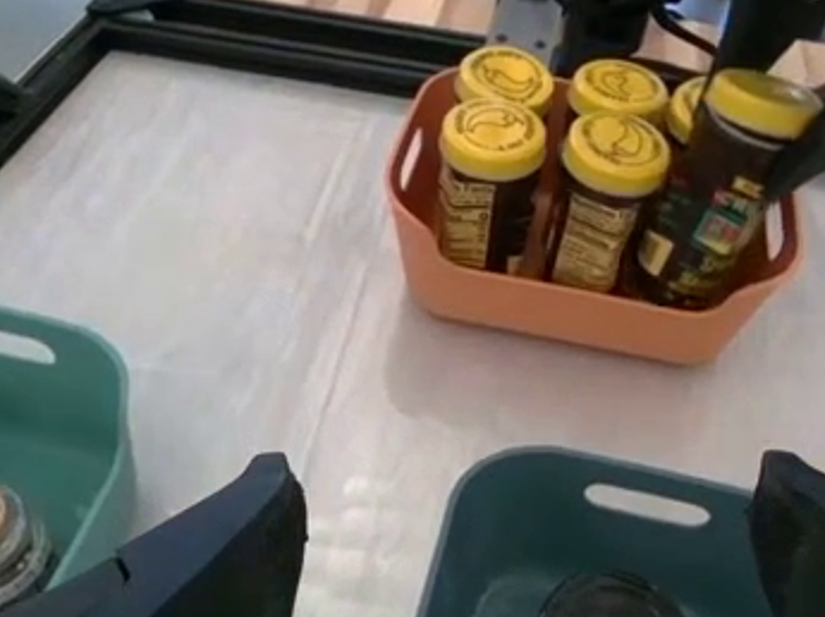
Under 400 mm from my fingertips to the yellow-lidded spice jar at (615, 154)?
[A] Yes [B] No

A

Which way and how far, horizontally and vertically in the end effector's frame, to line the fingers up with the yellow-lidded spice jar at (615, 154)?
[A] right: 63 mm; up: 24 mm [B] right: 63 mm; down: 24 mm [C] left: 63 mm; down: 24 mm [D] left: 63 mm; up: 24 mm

A

